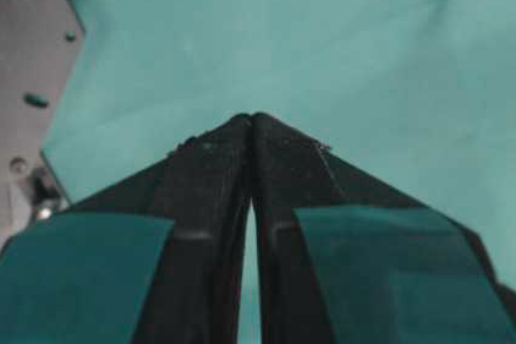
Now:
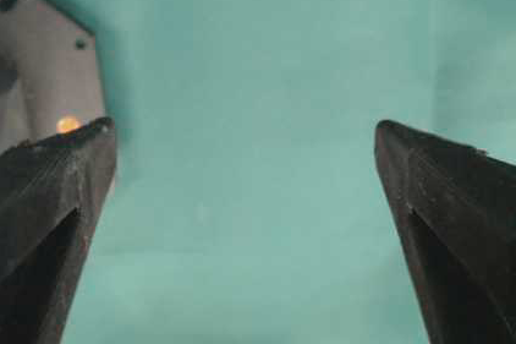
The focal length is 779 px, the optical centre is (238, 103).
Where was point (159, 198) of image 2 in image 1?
[138, 50]
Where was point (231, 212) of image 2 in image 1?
[220, 46]
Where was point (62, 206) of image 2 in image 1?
on the gripper
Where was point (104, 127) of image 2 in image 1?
on the gripper
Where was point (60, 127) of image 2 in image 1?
out of view
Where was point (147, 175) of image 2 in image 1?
[117, 27]
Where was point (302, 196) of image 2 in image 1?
[291, 8]
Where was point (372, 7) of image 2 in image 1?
out of view
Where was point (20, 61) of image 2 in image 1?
out of view
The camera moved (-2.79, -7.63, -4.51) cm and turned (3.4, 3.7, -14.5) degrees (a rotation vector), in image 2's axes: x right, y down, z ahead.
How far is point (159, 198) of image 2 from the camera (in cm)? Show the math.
In image 1: (138, 50)
Lens distortion: small
Without the rotation = (138, 50) rotated by (-3.4, -3.7, 14.5) degrees = (98, 66)
Parallax in y = 66 − 198 = -132 px
Pixels from centre = 66 − 103 = -37 px
Depth = (focal length × move down − pixels from centre × move ahead) ÷ parallax = (779 × (-7.63) − (-37) × (-4.51)) ÷ (-132) = (-5943.77 − 166.87) ÷ (-132) = -6110.64 ÷ (-132) = 46.3 cm
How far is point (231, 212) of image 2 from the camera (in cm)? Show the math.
In image 1: (220, 46)
Lens distortion: small
Without the rotation = (220, 46) rotated by (-3.4, -3.7, 14.5) degrees = (179, 83)
Parallax in y = 83 − 212 = -129 px
Pixels from centre = 83 − 103 = -20 px
Depth = (focal length × move down − pixels from centre × move ahead) ÷ parallax = (779 × (-7.63) − (-20) × (-4.51)) ÷ (-129) = (-5943.77 − 90.2) ÷ (-129) = -6033.97 ÷ (-129) = 46.8 cm
